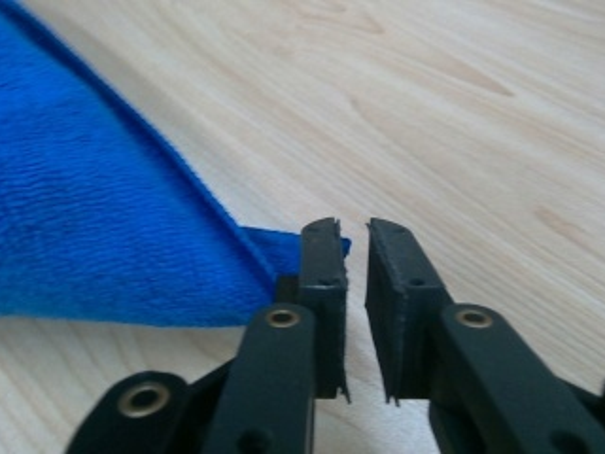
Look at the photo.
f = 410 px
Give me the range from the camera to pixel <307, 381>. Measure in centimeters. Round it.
6

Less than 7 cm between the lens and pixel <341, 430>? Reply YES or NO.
NO

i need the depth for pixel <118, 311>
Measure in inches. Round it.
4

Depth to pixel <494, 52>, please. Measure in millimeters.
203

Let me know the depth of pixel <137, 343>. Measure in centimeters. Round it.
14

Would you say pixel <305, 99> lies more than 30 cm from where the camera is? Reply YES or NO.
NO

